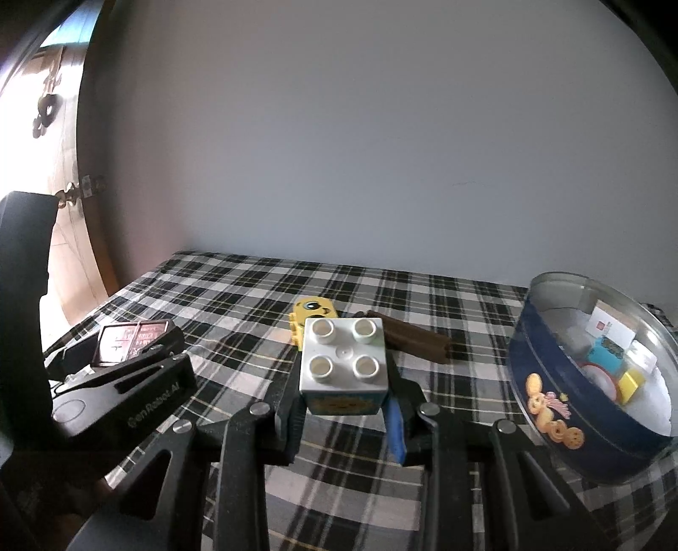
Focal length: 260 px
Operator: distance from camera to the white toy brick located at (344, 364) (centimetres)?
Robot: The white toy brick located at (344, 364) sits about 9.0 cm away.
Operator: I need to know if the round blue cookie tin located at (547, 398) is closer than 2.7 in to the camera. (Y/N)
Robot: N
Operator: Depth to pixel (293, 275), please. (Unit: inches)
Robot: I'd say 15.0 in.
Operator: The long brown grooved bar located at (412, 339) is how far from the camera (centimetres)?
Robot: Roughly 23.1 cm from the viewpoint.
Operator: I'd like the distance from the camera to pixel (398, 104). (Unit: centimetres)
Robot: Maybe 27.7 cm.
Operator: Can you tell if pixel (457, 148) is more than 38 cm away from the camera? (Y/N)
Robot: N
